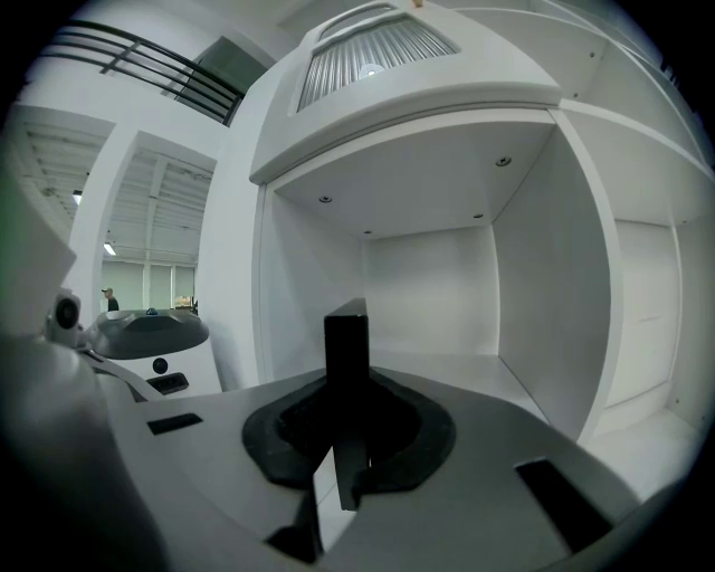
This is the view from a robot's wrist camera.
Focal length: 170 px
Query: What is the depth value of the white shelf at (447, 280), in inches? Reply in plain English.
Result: Seen from the camera, the white shelf at (447, 280) lies at a depth of 11.2 in.
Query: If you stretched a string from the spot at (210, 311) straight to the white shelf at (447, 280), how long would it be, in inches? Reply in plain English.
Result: Measured point to point, the spot at (210, 311) and the white shelf at (447, 280) are 47.4 in apart.
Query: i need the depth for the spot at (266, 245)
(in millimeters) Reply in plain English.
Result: The range from the camera to the spot at (266, 245) is 155 mm.
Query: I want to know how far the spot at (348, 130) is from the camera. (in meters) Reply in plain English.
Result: The spot at (348, 130) appears at a camera distance of 0.107 m.
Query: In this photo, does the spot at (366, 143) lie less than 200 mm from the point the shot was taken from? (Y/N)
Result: Y
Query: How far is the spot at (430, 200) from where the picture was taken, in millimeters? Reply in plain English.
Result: The estimated depth of the spot at (430, 200) from the camera is 185 mm.
